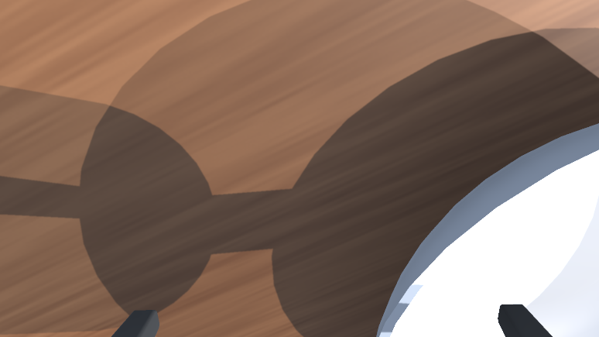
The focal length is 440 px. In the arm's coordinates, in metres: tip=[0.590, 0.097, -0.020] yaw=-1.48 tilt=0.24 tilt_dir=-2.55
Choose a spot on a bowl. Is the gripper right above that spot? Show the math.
Bowl: pixel (541, 255)
Spot straight below the gripper: (316, 234)
Error right in the image ~ 0.084 m
Error up in the image ~ -0.018 m
Image right, in the arm's axes = (cos(yaw), sin(yaw)) = (cos(-1.48), sin(-1.48)) = (0.091, -0.996)
Image up, in the arm's axes = (-sin(yaw), cos(yaw)) = (0.996, 0.091)
Move = error right * image right + error up * image up = 0.084 * (0.091, -0.996) + (-0.018) * (0.996, 0.091) = (-0.010, -0.085) m
New position = tip + move = (0.590, 0.097) + (-0.010, -0.085) = (0.580, 0.012) m
Distance to move = sqrt((-0.010)**2 + (-0.085)**2) = 0.086 m
Lined up (within 0.02 m)? 0.086 >= 0.02, so no
